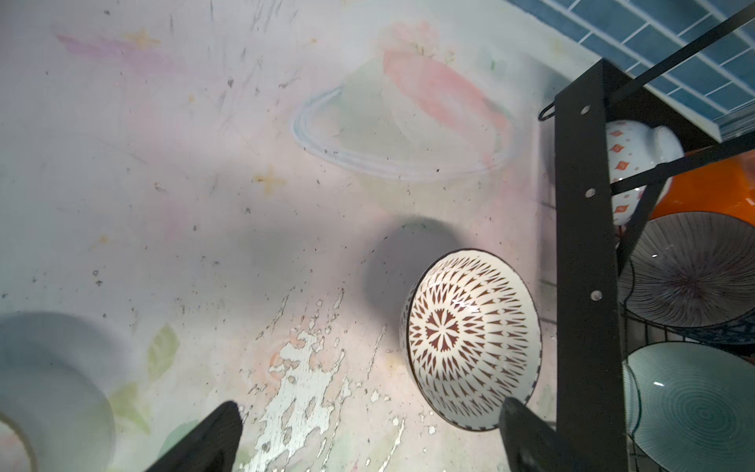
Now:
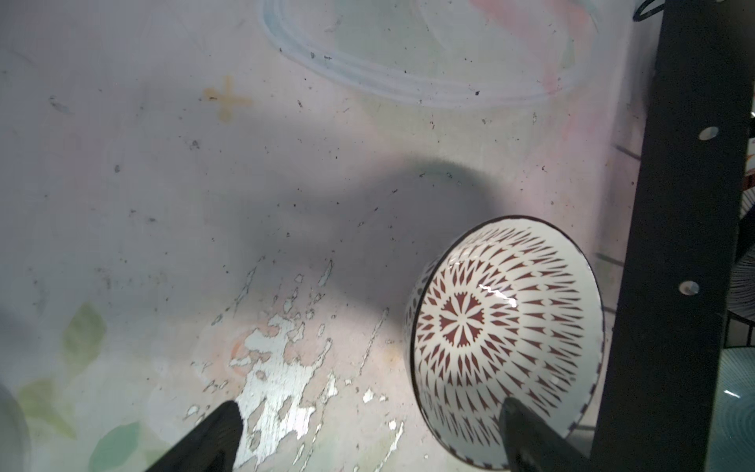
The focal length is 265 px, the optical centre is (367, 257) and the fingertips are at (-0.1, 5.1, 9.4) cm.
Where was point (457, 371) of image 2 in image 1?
[442, 370]
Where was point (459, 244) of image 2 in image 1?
[432, 269]
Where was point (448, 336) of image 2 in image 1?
[433, 343]
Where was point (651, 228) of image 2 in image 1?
[568, 256]
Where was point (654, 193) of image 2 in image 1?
[566, 232]
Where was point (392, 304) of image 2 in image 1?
[389, 321]
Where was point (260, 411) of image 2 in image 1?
[291, 410]
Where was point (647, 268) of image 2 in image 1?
[570, 284]
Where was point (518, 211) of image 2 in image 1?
[471, 246]
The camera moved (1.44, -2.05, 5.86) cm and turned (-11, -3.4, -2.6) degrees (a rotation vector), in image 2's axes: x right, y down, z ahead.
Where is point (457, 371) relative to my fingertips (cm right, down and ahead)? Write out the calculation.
In image 1: (442, 370)
Lens distortion: small
With the camera's turn undone = (442, 370) rotated by (11, 3.4, 2.6) degrees = (450, 319)
Shift in y = 319 - 371 = -52 px
Pixels from centre = 319 - 257 = 62 px
Depth = (focal length * move down - pixels from centre * move ahead) / shift = (265 * (-2.05) - 62 * 5.86) / (-52) = (-543.25 - 363.32) / (-52) = -906.57 / (-52) = 17.4 cm
Right of the camera ≈ 5.9 cm
Down from the camera ≈ 7.0 cm
From the fingertips = (right, down, depth) - fingertips = (5.9, 7.0, 17.4) - (-0.1, 5.1, 9.4) = (6.0, 1.9, 8.0) cm
Would closing now pinch that exact spot? no
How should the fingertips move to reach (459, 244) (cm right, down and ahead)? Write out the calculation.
In image 1: (432, 269)
Lens distortion: small, but non-square pixels can throw off triangulation
Depth ≈ 12.4 cm
Right of the camera = (x - centre x) * depth / focal length = (459 - 367) * 12.4 / 265 = 4.3 cm
Down from the camera = (y - centre y) * depth / focal length = (244 - 257) * 12.4 / 265 = -0.6 cm
From the fingertips = (right, down, depth) - fingertips = (4.3, -0.6, 12.4) - (-0.1, 5.1, 9.4) = (4.4, -5.7, 3.0) cm
Would closing now pinch that exact spot? no
